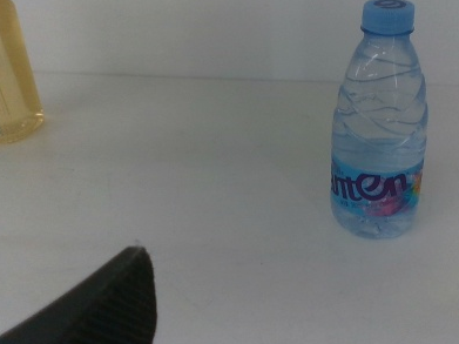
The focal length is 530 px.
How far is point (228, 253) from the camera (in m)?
0.372
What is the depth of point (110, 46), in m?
0.639
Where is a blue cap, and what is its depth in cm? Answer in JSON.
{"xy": [386, 12], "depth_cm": 31.3}
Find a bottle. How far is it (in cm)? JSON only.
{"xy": [378, 140], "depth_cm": 34.5}
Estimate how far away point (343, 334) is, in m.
0.310
